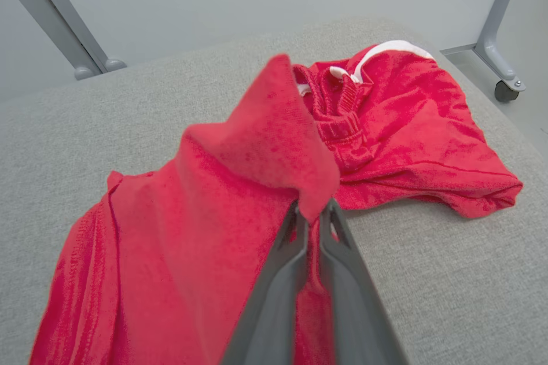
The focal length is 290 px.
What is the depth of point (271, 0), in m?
0.591
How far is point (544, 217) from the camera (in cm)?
21.5
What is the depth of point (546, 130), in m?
0.743
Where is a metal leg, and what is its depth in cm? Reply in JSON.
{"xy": [486, 47], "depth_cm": 84.2}
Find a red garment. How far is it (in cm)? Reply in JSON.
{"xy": [396, 150], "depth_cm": 20.4}
